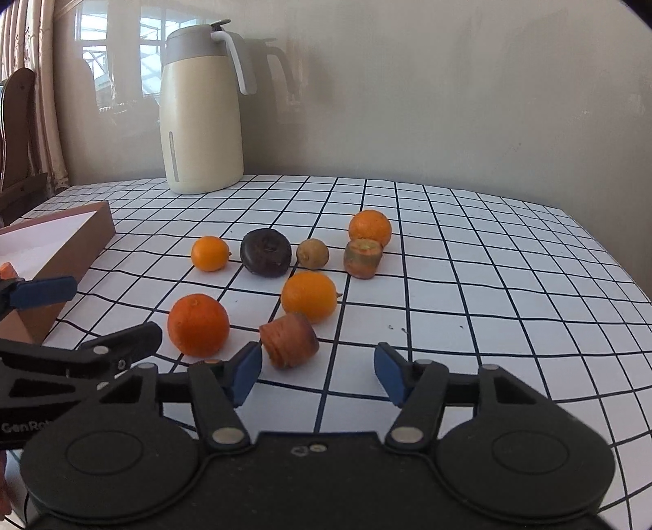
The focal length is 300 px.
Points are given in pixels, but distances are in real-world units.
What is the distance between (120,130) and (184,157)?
0.34 meters

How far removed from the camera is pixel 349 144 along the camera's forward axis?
1.584ft

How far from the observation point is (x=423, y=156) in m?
0.47

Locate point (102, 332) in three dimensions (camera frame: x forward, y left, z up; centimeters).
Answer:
(19.0, 16.7, -4.3)

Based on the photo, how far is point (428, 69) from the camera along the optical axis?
1.263 ft

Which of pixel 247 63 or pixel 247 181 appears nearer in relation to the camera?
pixel 247 63

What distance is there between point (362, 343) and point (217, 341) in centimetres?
9.0

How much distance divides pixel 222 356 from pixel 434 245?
230 mm

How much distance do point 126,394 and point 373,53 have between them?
52.8 centimetres

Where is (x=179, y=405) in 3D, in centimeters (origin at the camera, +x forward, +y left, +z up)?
(13.9, 7.4, -6.8)

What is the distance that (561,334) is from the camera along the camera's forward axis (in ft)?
0.59

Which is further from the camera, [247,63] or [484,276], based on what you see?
[247,63]

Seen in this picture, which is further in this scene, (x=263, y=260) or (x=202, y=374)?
(x=263, y=260)

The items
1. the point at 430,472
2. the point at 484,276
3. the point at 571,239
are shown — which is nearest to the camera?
the point at 430,472

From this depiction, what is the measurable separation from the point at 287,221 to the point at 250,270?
119 millimetres

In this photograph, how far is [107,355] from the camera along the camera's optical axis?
102 millimetres

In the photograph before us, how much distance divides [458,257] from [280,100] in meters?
0.39

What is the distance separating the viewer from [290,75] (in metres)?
0.43

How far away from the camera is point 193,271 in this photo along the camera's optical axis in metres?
0.26

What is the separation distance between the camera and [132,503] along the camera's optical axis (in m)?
0.03

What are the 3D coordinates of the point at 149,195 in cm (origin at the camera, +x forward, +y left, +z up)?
(45.4, 29.1, 14.0)

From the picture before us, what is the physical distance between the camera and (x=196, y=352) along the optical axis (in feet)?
0.55

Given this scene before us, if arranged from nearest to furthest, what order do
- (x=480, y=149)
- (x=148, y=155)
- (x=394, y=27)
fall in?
(x=394, y=27) → (x=480, y=149) → (x=148, y=155)
